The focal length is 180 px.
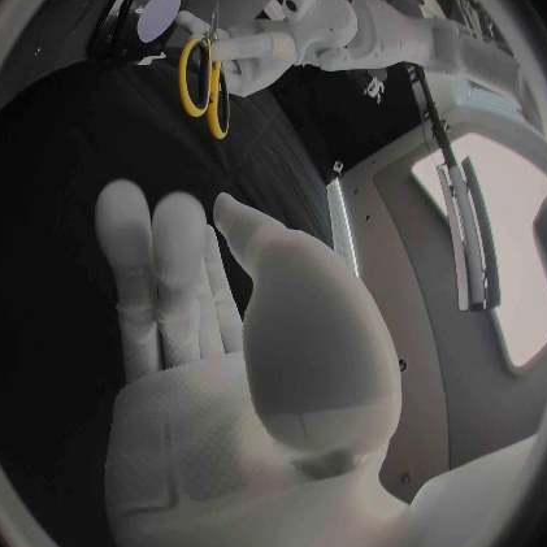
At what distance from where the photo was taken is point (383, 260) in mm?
1506

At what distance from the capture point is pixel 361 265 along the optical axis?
1.647m

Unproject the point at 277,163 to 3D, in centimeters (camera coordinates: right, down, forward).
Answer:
(3.9, -68.6, 126.3)

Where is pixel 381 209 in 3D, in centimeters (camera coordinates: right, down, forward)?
(124.6, -56.9, 176.6)

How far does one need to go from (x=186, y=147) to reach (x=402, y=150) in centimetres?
270.1

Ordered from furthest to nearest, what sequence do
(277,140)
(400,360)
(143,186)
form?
(277,140), (400,360), (143,186)

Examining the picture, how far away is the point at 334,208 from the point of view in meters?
2.264

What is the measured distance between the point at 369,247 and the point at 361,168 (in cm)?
126.5

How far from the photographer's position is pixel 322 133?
86.18 inches

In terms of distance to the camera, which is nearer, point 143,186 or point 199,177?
point 143,186

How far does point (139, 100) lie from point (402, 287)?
1.909 meters

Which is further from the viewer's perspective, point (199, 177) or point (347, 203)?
point (347, 203)

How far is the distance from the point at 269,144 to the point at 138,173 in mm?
1111

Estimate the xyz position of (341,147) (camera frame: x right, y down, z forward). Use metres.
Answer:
(1.042, -1.497, 2.284)

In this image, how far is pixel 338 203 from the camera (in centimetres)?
226.6

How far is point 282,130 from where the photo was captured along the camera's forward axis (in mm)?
1672

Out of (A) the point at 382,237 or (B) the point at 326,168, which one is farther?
(B) the point at 326,168

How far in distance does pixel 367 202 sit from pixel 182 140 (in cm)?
209.0

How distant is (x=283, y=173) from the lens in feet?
4.304

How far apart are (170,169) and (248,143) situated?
64.5 cm

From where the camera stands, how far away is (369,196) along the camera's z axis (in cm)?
196.5

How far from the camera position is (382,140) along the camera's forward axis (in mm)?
2069

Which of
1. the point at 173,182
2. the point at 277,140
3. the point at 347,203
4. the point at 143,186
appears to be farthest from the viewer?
the point at 347,203
